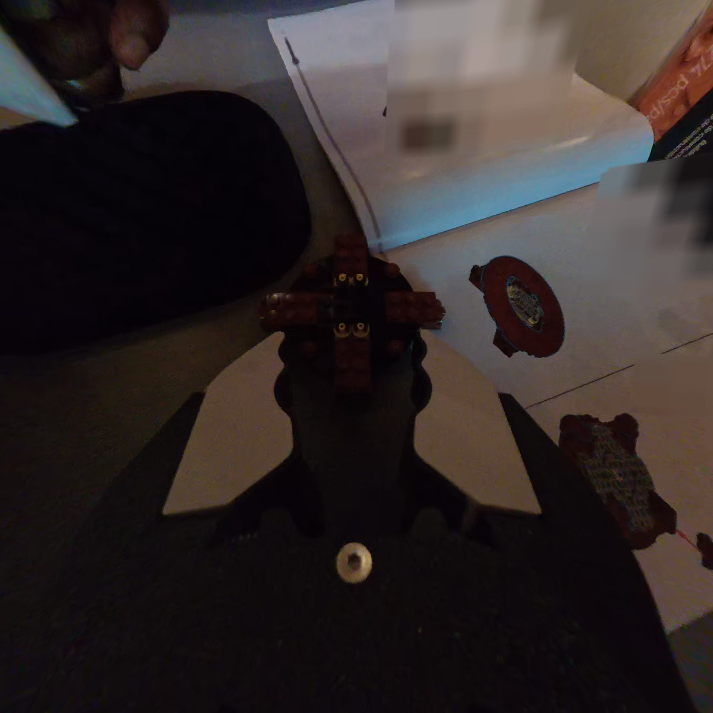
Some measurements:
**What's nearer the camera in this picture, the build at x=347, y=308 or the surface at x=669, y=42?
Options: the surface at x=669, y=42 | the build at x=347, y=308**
the build at x=347, y=308

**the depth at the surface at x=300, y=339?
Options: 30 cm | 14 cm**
14 cm

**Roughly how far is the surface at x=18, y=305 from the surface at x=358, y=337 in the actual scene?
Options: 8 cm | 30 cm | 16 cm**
16 cm

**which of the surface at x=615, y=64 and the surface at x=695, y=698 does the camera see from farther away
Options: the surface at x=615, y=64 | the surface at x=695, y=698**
the surface at x=615, y=64

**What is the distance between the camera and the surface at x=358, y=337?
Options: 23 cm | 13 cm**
13 cm

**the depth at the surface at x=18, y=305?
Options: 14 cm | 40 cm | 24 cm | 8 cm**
14 cm

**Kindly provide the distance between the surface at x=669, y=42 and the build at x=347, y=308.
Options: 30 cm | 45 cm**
30 cm

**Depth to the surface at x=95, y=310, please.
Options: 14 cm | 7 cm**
14 cm

